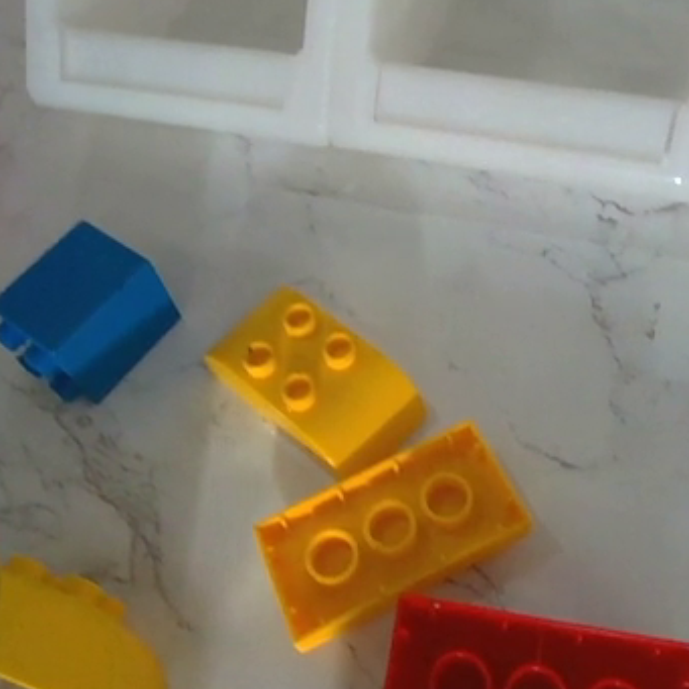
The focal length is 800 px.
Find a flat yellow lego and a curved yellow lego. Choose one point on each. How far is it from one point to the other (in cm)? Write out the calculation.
Flat yellow lego: pixel (392, 532), depth: about 20.0 cm
Curved yellow lego: pixel (316, 374), depth: about 22.0 cm
Gap in the image plane: about 4.2 cm
Depth gap = 22.0 - 20.0 = 2.0 cm
Total distance = sqrt(gap in the image plane^2 + depth gap^2) = sqrt(4.2^2 + 2.0^2) = 4.7 cm
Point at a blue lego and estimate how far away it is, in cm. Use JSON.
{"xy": [85, 308], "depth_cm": 22.7}
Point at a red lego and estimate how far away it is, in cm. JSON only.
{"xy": [532, 677], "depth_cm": 16.8}
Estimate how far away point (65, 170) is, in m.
0.31
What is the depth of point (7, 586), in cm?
18.1
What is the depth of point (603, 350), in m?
0.24
